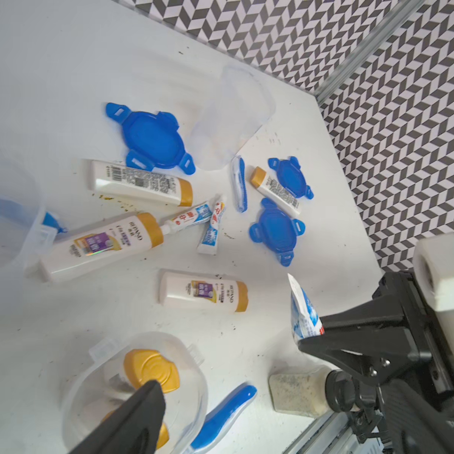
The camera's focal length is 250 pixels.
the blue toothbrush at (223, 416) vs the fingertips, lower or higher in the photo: Lower.
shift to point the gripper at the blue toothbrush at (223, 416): 5 cm left and 23 cm down.
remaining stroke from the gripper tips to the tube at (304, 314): 8 cm.
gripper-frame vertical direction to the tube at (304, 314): Down.
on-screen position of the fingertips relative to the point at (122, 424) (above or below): Above.
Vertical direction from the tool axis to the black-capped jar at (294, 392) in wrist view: Down.
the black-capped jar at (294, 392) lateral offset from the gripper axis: 4 cm right.
